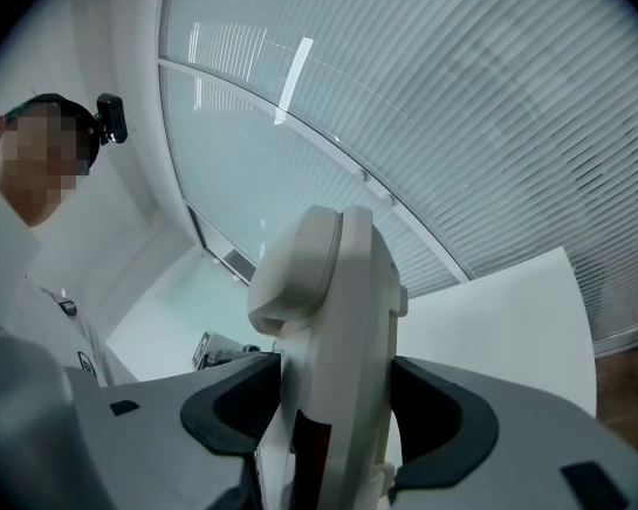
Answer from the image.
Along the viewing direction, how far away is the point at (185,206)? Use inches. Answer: Looks like 54 in.
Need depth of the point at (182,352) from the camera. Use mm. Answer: The point at (182,352) sits about 1524 mm away.
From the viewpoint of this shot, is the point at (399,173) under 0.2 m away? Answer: No.
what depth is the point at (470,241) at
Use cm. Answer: Approximately 38 cm.
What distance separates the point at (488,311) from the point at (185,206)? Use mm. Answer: Looks like 1988 mm.
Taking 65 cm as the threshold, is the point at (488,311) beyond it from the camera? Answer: No.
